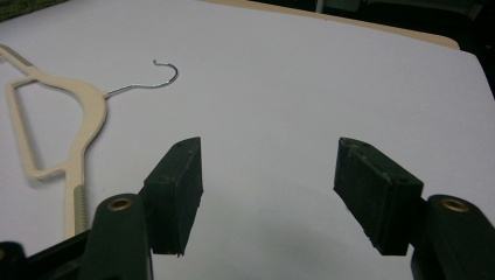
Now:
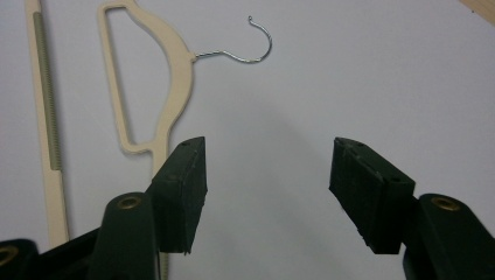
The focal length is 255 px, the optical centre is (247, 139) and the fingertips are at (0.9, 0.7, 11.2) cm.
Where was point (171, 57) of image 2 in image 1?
[83, 100]
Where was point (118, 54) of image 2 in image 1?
[27, 111]
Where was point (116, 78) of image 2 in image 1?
[24, 127]
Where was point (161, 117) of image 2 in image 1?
[75, 140]
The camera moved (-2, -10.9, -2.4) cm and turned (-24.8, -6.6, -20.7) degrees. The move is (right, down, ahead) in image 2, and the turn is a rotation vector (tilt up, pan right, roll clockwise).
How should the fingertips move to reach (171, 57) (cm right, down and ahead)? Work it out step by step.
Same point in image 1: (83, 100)
Lens distortion: small
Without the rotation = (83, 100) rotated by (24.8, 6.6, 20.7) degrees = (139, -85)
Shift in y = -85 − 57 = -142 px
Pixels from centre = -85 − 139 = -224 px
Depth = (focal length × move down − pixels from centre × move ahead) / shift = (255 × (-10.9) − (-224) × (-2.4)) / (-142) = (-2779.5 − 537.6) / (-142) = -3317.1 / (-142) = 23.4 cm
Right of the camera = (x − centre x) × depth / focal length = (171 − 247) × 23.4 / 255 = -7.0 cm
Down from the camera = (y − centre y) × depth / focal length = (57 − 139) × 23.4 / 255 = -7.5 cm
Offset = (right, down, depth) − fingertips = (-7.0, -7.5, 23.4) − (0.9, 0.7, 11.2) = (-7.9, -8.2, 12.2) cm
Between the fingers? no
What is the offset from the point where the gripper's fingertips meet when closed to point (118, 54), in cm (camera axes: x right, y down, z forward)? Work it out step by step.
Same point in image 1: (27, 111)
Lens distortion: small
Without the rotation = (27, 111) rotated by (24.8, 6.6, 20.7) degrees = (79, -91)
Shift in y = -91 − 54 = -145 px
Pixels from centre = -91 − 139 = -230 px
Depth = (focal length × move down − pixels from centre × move ahead) / shift = (255 × (-10.9) − (-230) × (-2.4)) / (-145) = (-2779.5 − 552) / (-145) = -3331.5 / (-145) = 23.0 cm
Right of the camera = (x − centre x) × depth / focal length = (118 − 247) × 23.0 / 255 = -11.6 cm
Down from the camera = (y − centre y) × depth / focal length = (54 − 139) × 23.0 / 255 = -7.7 cm
Offset = (right, down, depth) − fingertips = (-11.6, -7.7, 23.0) − (0.9, 0.7, 11.2) = (-12.5, -8.4, 11.8) cm
Between the fingers? no
